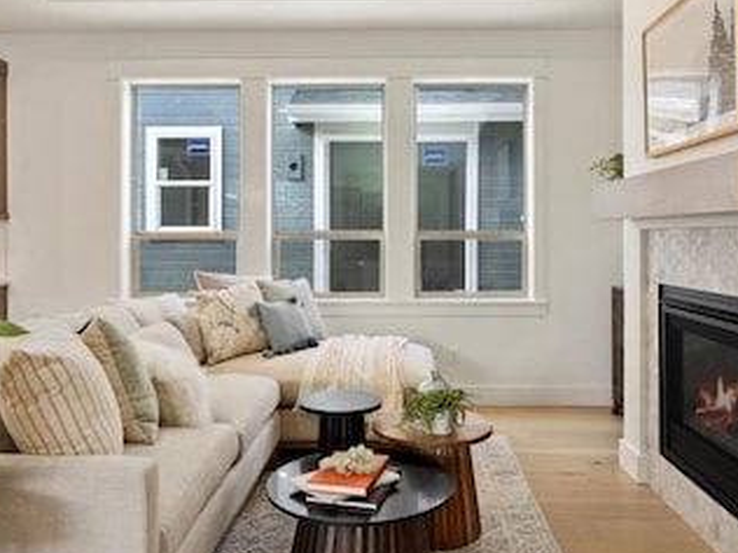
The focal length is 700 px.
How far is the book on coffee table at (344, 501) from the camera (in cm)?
215.6
